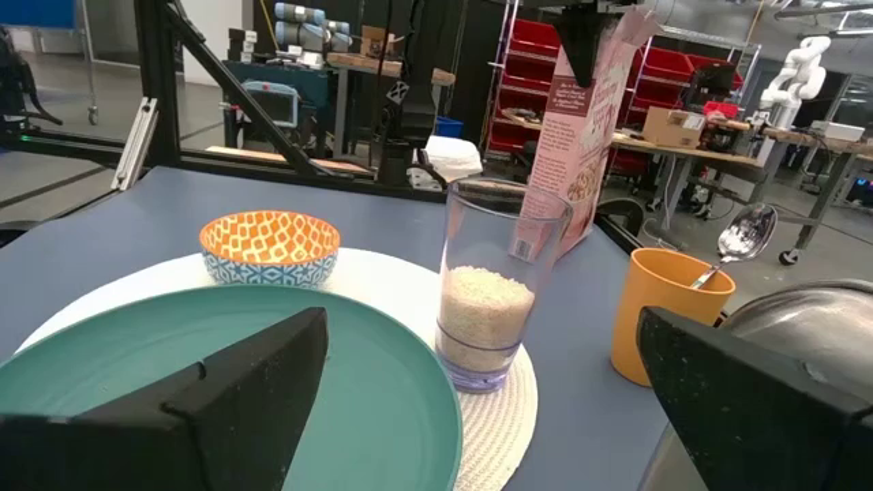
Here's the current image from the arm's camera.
Would a small pan to the left move the orange cup closer to the edge of the picture?
=> yes
If this photo were flipped top-to-bottom, on which side of centre would the orange cup be: right or left?
=> right
